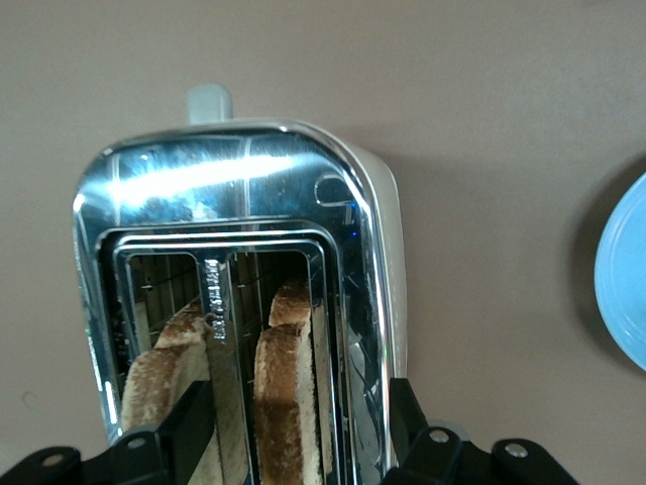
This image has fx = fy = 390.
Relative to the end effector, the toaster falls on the left.
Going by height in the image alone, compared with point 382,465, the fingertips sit higher.
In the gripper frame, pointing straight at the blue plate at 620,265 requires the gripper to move up.
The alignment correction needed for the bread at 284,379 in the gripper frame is 0.5 cm left and 1.5 cm up.
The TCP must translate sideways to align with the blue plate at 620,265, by 22.8 cm right.
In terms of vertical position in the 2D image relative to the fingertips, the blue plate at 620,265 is further up.
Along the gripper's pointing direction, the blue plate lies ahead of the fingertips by 12.8 cm.
